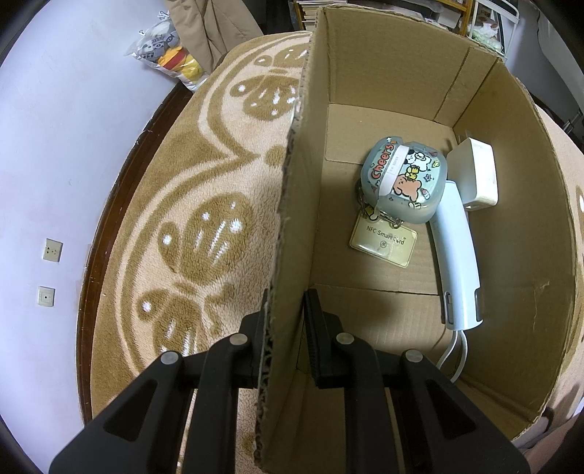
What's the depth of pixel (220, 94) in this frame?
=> about 25.6 cm
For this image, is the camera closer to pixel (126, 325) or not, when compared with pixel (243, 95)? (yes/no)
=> yes
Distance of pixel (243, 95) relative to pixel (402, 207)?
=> about 23.9 cm
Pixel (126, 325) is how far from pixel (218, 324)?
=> about 13.3 cm
